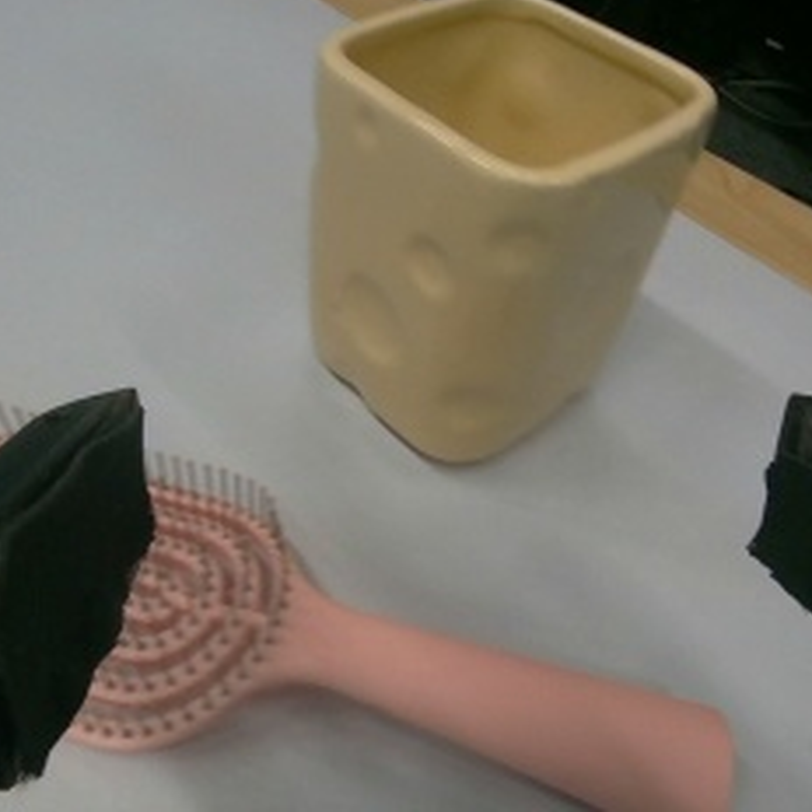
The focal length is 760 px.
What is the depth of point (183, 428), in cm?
24.6
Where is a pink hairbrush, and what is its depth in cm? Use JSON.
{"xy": [236, 631], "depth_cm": 18.6}
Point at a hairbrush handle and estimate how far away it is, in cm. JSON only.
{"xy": [617, 743], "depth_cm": 16.8}
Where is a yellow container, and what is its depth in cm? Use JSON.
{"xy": [516, 124], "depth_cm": 24.3}
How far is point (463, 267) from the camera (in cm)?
18.2
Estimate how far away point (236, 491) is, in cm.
23.3
